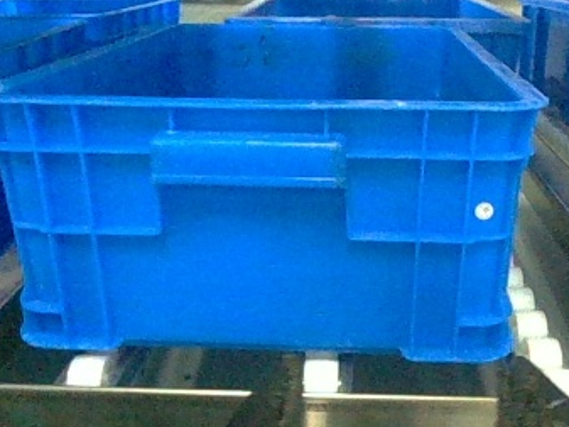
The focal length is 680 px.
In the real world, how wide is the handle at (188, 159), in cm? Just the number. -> 2.8
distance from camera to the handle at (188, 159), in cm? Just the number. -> 35.8
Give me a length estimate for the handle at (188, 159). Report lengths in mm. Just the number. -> 102
